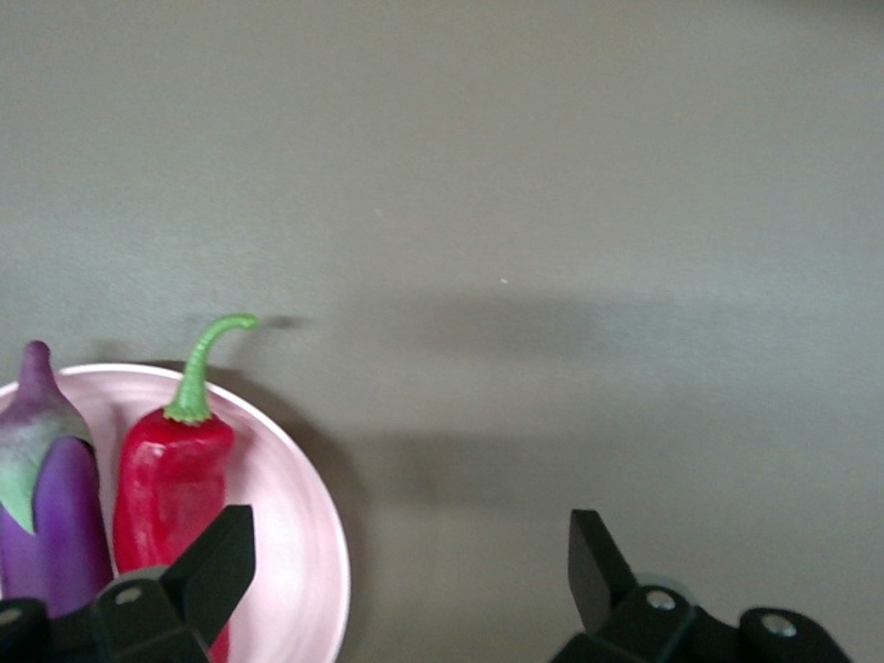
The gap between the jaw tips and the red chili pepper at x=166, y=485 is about 11.5 cm.
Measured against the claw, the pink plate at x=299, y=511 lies left.
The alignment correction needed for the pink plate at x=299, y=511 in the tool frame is 6.0 cm to the left and 2.9 cm down.
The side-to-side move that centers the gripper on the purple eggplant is 14.1 cm to the left.
